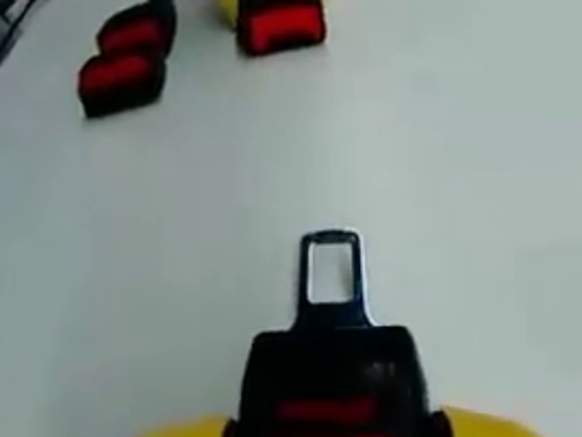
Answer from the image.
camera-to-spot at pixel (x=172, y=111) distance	25.0 cm
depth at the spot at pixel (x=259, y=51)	26.7 cm
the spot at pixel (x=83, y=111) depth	27.1 cm
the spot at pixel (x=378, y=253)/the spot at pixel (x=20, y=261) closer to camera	the spot at pixel (x=378, y=253)
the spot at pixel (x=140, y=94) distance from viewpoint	24.8 cm
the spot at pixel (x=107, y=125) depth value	25.4 cm
